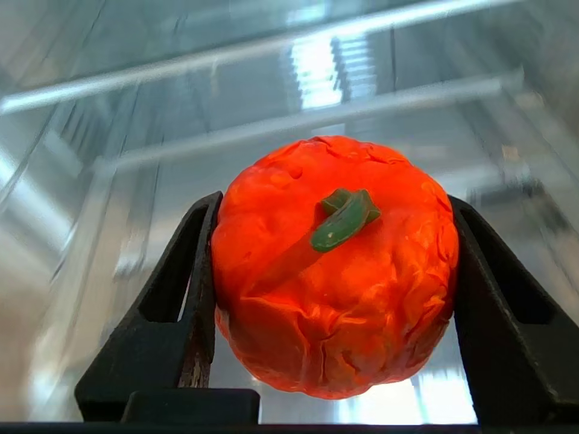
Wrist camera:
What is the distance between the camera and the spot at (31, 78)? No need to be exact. About 31 cm from the camera.
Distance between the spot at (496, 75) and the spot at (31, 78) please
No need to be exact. Roughly 43 cm.
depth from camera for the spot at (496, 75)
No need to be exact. Estimated at 41 cm.
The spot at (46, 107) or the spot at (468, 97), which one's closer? The nearer one is the spot at (46, 107).
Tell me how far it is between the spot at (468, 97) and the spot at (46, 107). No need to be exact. 42 cm
